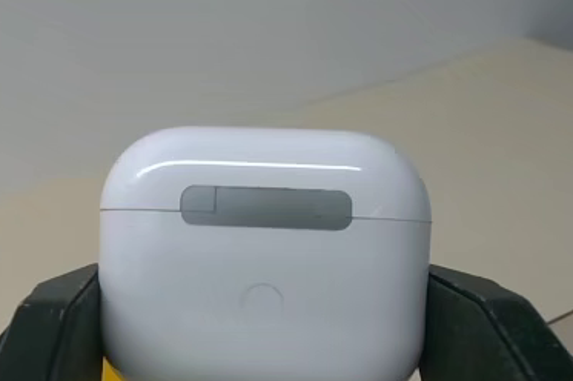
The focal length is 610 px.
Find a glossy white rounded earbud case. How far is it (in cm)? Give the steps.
Location: (264, 252)
Edges: (100, 260), (426, 275)
Span in the image = √((426 − 100)² + (275 − 260)²) = 326 px
Real span ≈ 4.8 cm
Distance from the camera = focal length × real span ÷ span in the image = 610 × 4.8 ÷ 326 = 9.0 cm
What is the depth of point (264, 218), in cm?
8.7
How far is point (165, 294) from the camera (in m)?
0.088
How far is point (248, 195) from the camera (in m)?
0.087
